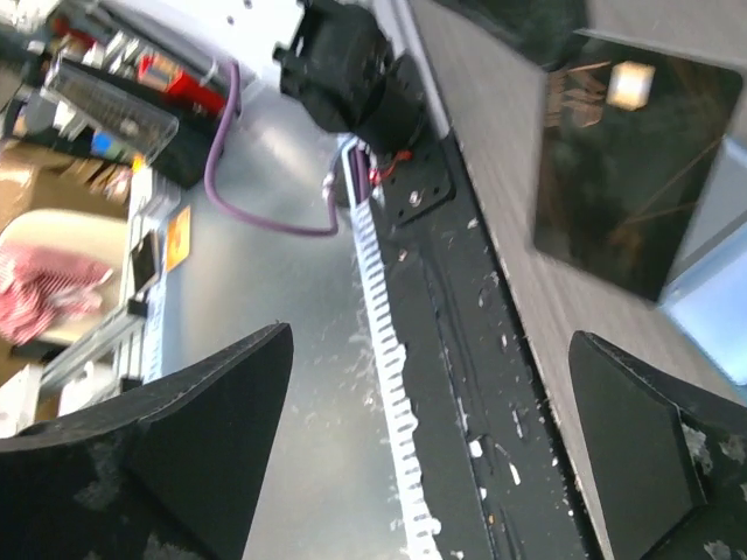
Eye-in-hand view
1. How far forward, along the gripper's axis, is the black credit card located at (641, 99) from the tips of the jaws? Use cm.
~3.9cm
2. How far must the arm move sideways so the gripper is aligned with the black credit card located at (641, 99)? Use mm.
right 57mm
